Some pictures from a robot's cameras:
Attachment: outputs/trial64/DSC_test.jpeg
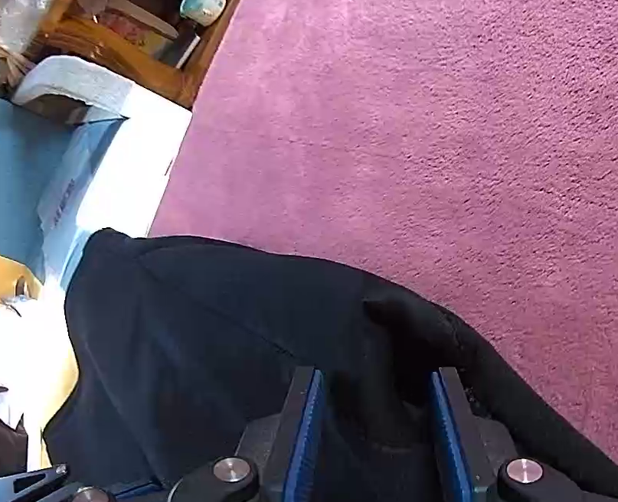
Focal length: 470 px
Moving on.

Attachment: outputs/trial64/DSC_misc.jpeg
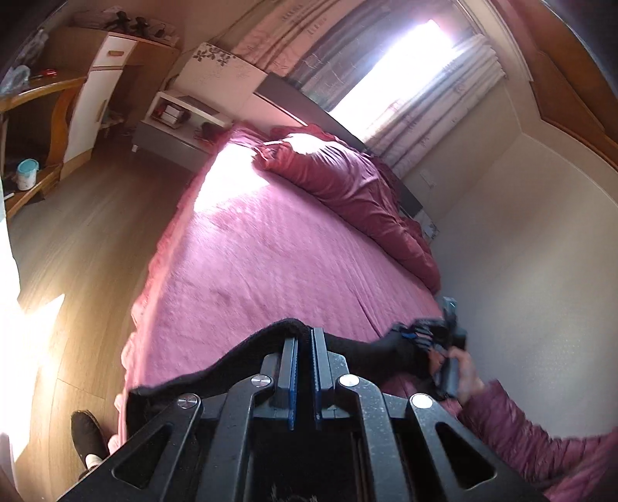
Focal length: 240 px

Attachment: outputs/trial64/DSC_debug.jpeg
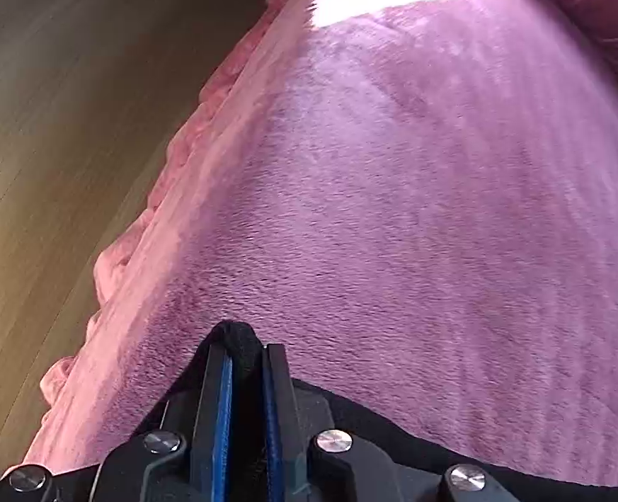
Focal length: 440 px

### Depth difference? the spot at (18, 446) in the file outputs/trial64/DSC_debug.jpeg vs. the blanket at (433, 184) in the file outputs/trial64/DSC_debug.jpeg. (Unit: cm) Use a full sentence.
Depth-wise, the spot at (18, 446) in the file outputs/trial64/DSC_debug.jpeg exceeds the blanket at (433, 184) in the file outputs/trial64/DSC_debug.jpeg by 20.6 centimeters.

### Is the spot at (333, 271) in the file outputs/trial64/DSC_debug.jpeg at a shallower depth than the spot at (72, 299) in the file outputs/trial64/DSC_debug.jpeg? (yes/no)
Yes

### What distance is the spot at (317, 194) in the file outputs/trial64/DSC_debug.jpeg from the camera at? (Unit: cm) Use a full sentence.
The image puts the spot at (317, 194) in the file outputs/trial64/DSC_debug.jpeg at a depth of 19.7 centimeters.

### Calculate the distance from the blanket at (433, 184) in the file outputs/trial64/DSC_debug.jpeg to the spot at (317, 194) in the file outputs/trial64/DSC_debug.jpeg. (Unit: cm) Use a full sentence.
The distance separating the blanket at (433, 184) in the file outputs/trial64/DSC_debug.jpeg and the spot at (317, 194) in the file outputs/trial64/DSC_debug.jpeg is roughly 7.7 centimeters.

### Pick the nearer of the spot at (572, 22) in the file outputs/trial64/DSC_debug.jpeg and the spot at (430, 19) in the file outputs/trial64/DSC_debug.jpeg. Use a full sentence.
Comparing the spot at (572, 22) in the file outputs/trial64/DSC_debug.jpeg with the spot at (430, 19) in the file outputs/trial64/DSC_debug.jpeg, the nearer to the camera is the spot at (430, 19) in the file outputs/trial64/DSC_debug.jpeg.

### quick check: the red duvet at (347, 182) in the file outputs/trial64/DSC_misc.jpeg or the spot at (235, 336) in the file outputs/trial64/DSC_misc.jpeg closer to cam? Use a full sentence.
When the red duvet at (347, 182) in the file outputs/trial64/DSC_misc.jpeg and the spot at (235, 336) in the file outputs/trial64/DSC_misc.jpeg are compared by distance to the camera, the closer is the spot at (235, 336) in the file outputs/trial64/DSC_misc.jpeg.

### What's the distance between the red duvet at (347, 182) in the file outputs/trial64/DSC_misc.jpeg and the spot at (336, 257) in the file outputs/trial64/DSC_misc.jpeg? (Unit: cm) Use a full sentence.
The Euclidean distance from the red duvet at (347, 182) in the file outputs/trial64/DSC_misc.jpeg to the spot at (336, 257) in the file outputs/trial64/DSC_misc.jpeg measures 52.6 centimeters.

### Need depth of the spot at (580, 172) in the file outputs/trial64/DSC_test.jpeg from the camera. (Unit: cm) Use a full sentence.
The estimated depth of the spot at (580, 172) in the file outputs/trial64/DSC_test.jpeg from the camera is 12.3 centimeters.

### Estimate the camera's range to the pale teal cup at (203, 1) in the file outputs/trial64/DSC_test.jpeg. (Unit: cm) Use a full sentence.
The image puts the pale teal cup at (203, 1) in the file outputs/trial64/DSC_test.jpeg at a depth of 106.5 centimeters.

